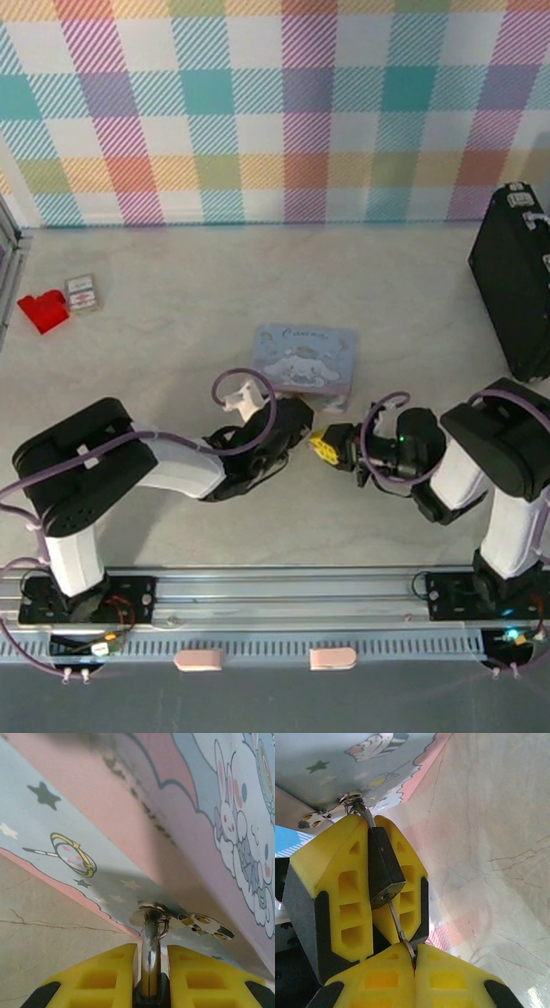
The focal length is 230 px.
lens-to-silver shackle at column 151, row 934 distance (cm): 7.7
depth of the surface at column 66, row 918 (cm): 10.6
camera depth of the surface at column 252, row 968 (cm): 10.4
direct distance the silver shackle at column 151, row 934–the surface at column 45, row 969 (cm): 5.1
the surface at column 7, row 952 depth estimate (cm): 8.7
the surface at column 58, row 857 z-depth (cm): 7.3
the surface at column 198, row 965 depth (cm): 7.1
